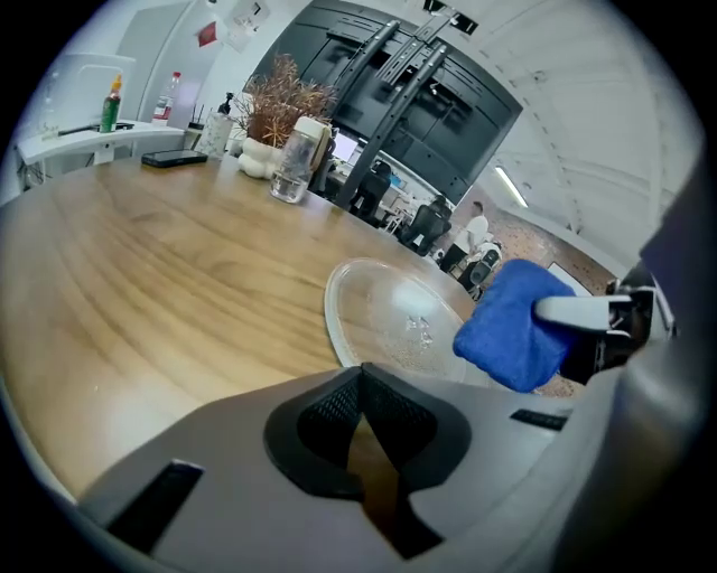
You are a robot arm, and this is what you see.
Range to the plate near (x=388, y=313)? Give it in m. 0.198
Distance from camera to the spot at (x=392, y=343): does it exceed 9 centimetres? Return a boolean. true
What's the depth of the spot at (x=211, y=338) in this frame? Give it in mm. 84
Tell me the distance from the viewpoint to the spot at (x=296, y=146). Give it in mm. 242
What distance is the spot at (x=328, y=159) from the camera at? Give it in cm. 153.5
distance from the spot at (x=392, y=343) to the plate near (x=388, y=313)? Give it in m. 0.040
